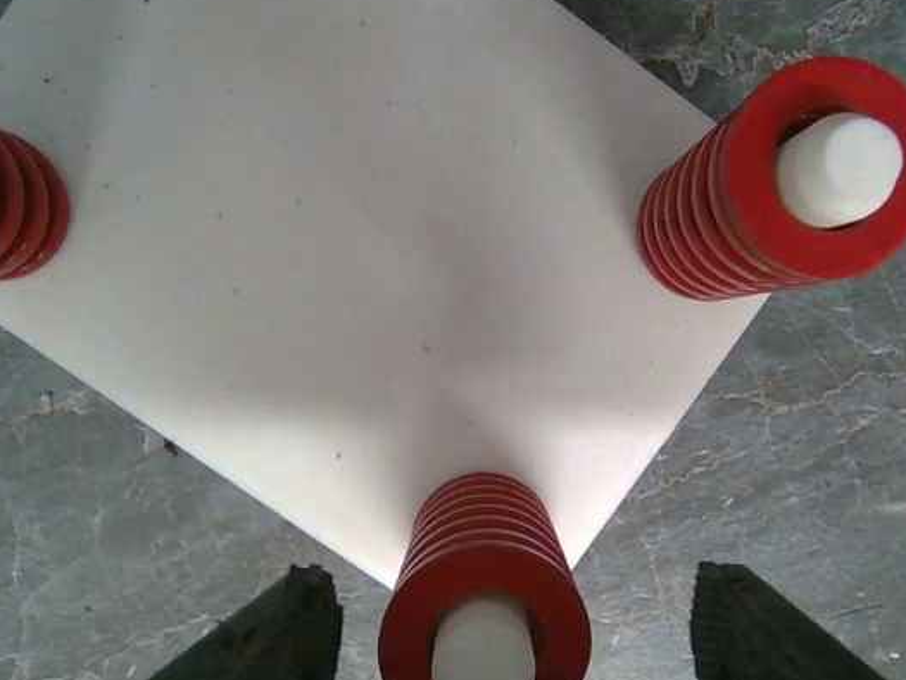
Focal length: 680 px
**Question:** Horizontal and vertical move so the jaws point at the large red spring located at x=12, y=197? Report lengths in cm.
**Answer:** Move 9.2cm to the left and 5.2cm up to align with the large red spring located at x=12, y=197.

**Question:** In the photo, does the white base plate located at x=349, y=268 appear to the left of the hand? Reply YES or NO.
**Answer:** YES

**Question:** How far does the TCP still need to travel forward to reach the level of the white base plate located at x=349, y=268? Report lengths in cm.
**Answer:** 6.4cm more.

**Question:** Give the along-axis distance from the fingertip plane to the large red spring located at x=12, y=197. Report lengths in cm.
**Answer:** Something like 5.0cm.

